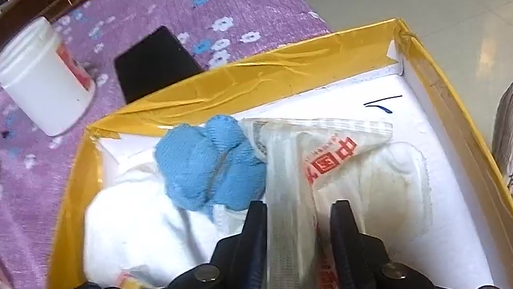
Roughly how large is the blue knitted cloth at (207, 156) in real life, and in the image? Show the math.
Real span ~ 4.5 cm
Endpoints: (197, 125), (226, 209)
Span in pixels = sqrt((226 - 197)**2 + (209 - 125)**2) = 89 px
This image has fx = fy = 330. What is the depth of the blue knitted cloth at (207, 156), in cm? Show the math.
Depth = focal length * real span / span in pixels = 330 * 4.5 / 89 = 16.7 cm
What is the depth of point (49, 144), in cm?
28.3
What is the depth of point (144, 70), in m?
0.302
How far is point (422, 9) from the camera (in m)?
1.508
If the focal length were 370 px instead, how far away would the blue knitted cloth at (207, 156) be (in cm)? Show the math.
Depth = focal length * real span / span in pixels = 370 * 4.5 / 89 = 18.7 cm
